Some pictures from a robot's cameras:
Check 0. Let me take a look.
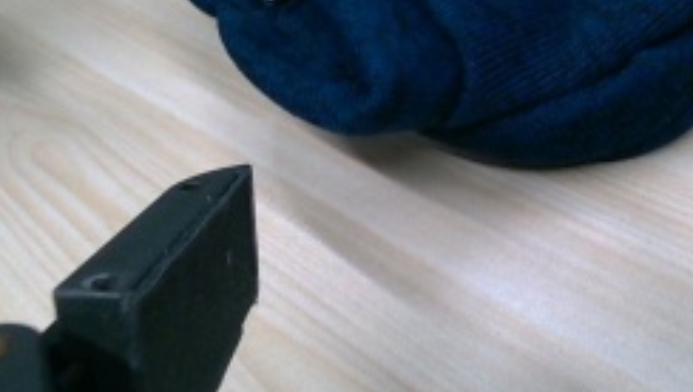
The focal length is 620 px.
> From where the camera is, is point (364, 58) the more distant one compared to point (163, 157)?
no
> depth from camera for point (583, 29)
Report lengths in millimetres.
146 millimeters
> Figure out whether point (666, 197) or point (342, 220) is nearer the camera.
point (666, 197)
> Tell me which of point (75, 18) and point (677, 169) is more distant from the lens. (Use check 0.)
point (75, 18)
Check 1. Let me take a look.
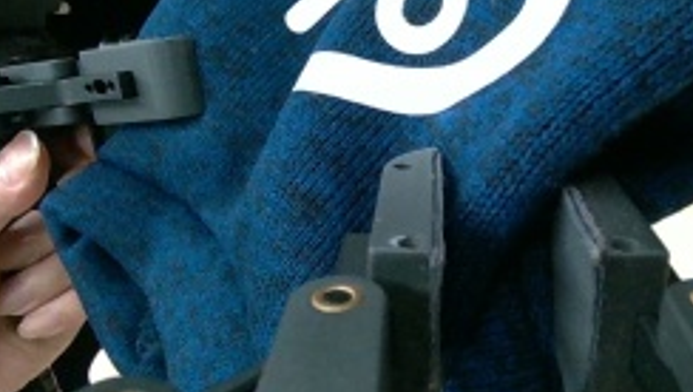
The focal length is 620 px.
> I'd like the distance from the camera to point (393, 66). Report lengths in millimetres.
111 millimeters
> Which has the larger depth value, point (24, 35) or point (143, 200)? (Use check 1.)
point (24, 35)
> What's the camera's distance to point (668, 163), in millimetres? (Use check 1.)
93 millimeters
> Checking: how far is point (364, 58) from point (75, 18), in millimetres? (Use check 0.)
185 millimeters
